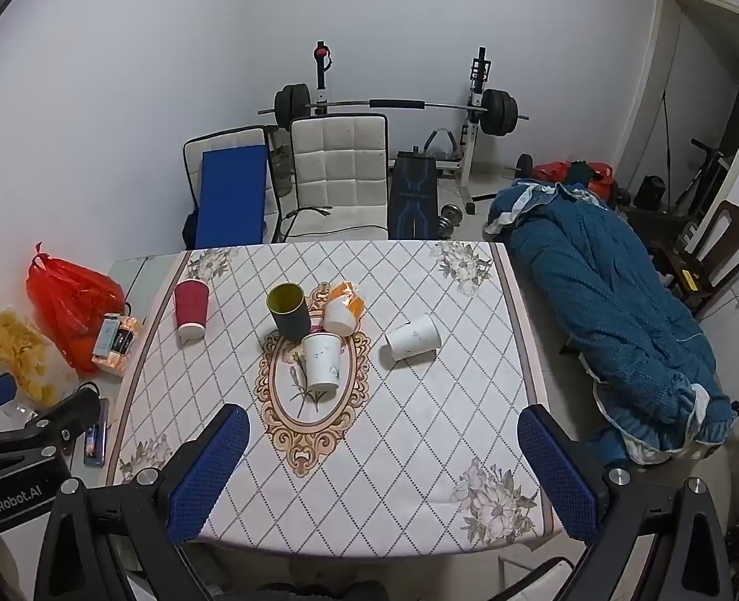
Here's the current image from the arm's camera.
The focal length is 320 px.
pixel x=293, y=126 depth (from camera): 46.6 inches
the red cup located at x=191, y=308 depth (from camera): 24.8 inches
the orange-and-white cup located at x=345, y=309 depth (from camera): 24.3 inches
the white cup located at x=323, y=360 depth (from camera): 21.8 inches
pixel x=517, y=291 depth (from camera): 28.4 inches
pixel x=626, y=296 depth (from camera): 44.3 inches
